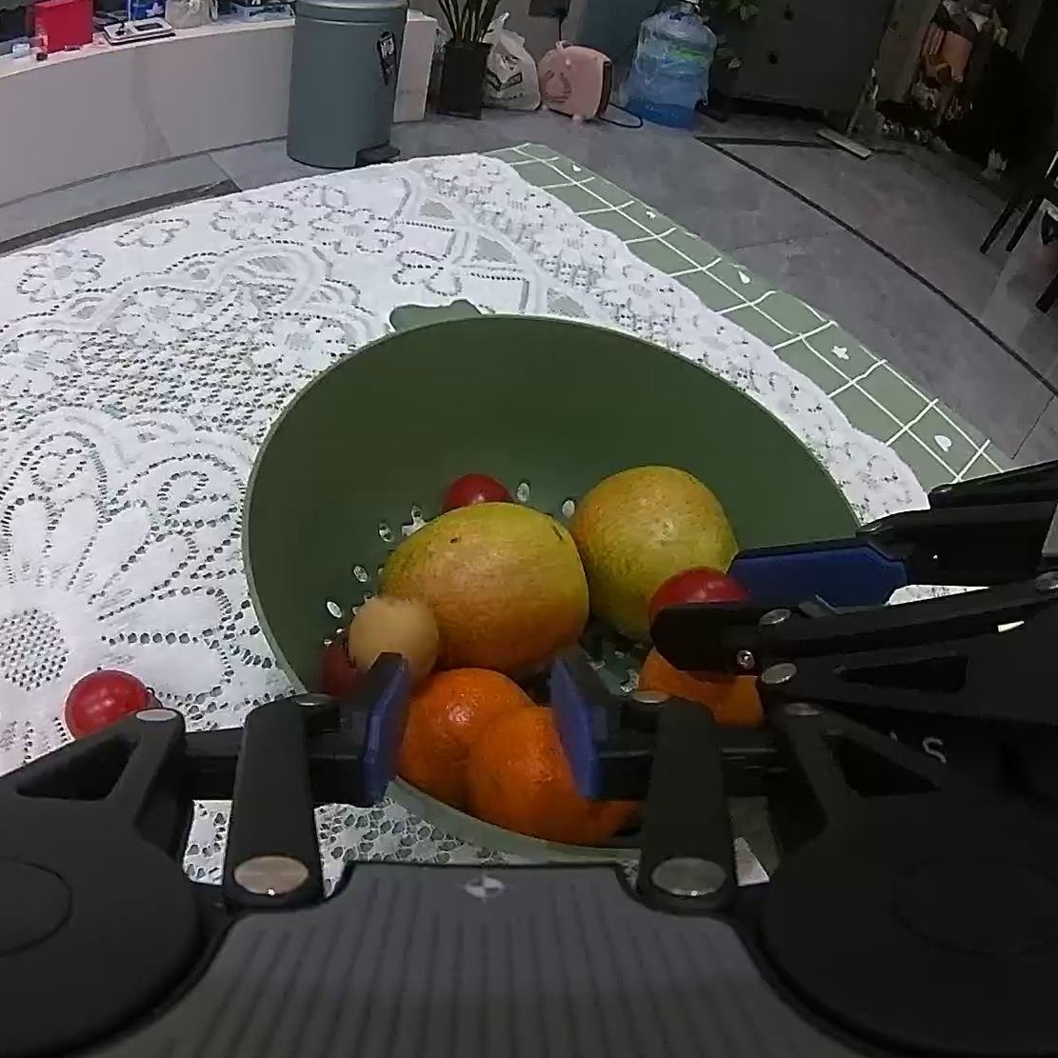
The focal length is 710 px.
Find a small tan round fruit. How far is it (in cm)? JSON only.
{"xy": [386, 627], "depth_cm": 19.2}
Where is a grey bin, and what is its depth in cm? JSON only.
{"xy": [349, 37], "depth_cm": 125.4}
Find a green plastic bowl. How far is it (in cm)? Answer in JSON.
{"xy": [550, 408], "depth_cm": 28.5}
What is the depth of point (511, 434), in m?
0.290
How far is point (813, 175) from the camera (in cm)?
218.9
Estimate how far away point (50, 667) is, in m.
0.221
